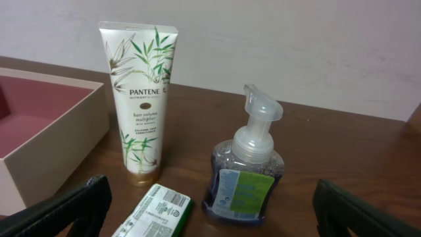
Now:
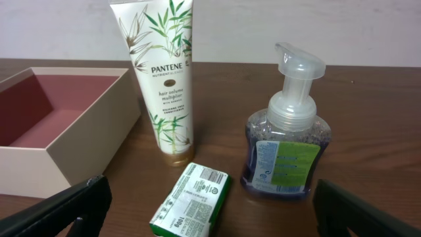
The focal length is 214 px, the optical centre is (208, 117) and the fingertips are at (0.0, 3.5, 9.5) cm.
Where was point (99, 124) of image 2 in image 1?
[65, 137]
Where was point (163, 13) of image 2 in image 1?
[148, 43]
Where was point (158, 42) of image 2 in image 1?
[140, 68]
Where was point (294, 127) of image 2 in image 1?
[253, 159]
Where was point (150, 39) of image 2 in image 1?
[132, 64]
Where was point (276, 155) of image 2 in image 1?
[236, 183]
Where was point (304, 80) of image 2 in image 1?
[265, 121]
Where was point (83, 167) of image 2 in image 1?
[41, 181]
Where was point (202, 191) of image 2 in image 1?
[164, 213]
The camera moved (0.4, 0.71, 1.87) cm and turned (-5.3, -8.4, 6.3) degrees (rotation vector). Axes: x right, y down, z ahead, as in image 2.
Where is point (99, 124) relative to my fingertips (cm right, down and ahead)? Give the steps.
Same point in image 1: (65, 137)
Lens distortion: small
With the camera's turn undone = (65, 137) rotated by (5.3, 8.4, -6.3) degrees = (109, 129)
Shift in x = 109 - 99 = 10 px
Pixels from centre = 109 - 208 = -99 px
Depth = (focal length * move right - pixels from centre * move ahead) / shift = (214 * 0.4 - (-99) * 1.87) / 10 = (85.6 - (-185.13)) / 10 = 270.73 / 10 = 27.1 cm
Right of the camera ~ -14.0 cm
Down from the camera ~ 0.9 cm
Offset = (right, down, depth) - fingertips = (-14.0, 0.9, 27.1) - (0.0, 3.5, 9.5) = (-14.0, -2.6, 17.6) cm
Is that point where the fingertips would close? no
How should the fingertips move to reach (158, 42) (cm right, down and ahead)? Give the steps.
Same point in image 1: (140, 68)
Lens distortion: small
With the camera's turn undone = (140, 68) rotated by (5.3, 8.4, -6.3) degrees = (166, 55)
Shift in y = 55 - 42 = 13 px
Pixels from centre = 55 - 117 = -62 px
Depth = (focal length * move down - pixels from centre * move ahead) / shift = (214 * 0.71 - (-62) * 1.87) / 13 = (151.94 - (-115.94)) / 13 = 267.88 / 13 = 20.6 cm
Right of the camera = (x - centre x) * depth / focal length = (158 - 208) * 20.6 / 214 = -4.8 cm
Down from the camera = (y - centre y) * depth / focal length = (42 - 117) * 20.6 / 214 = -7.2 cm
Offset = (right, down, depth) - fingertips = (-4.8, -7.2, 20.6) - (0.0, 3.5, 9.5) = (-4.8, -10.7, 11.1) cm
Is that point where the fingertips would close? no
